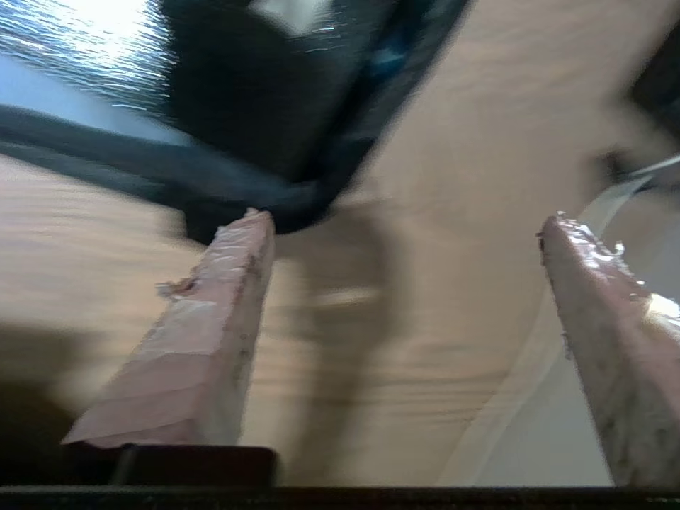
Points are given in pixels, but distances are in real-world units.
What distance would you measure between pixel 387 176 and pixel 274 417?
1.090ft

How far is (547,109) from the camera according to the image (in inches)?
19.18

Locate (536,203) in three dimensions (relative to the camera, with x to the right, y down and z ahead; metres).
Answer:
(0.243, -0.063, 0.546)

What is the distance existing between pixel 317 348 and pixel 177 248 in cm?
20.7

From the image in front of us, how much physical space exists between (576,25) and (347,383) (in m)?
0.49

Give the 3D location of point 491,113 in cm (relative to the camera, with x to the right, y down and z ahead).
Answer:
(15.9, -14.8, 46.8)

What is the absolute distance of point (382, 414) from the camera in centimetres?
63.9

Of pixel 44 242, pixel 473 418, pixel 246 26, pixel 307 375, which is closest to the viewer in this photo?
pixel 246 26

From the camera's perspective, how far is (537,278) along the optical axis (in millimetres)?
607

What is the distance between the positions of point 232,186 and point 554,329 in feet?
1.95

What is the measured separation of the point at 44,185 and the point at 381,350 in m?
0.40

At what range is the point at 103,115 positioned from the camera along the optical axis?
220 mm

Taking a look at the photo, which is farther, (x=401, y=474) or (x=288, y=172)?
(x=401, y=474)

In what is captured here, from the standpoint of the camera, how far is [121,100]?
0.721 ft

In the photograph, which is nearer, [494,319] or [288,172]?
[288,172]

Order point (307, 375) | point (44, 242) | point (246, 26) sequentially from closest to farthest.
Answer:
point (246, 26), point (44, 242), point (307, 375)

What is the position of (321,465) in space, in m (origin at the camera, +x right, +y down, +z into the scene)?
(-0.025, 0.303, 0.650)

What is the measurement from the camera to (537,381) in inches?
27.07

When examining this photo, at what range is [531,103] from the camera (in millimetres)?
477

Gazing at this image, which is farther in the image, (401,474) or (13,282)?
(401,474)

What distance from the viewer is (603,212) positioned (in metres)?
0.59

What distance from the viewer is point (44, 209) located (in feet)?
1.21

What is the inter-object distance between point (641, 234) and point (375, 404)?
0.44 metres
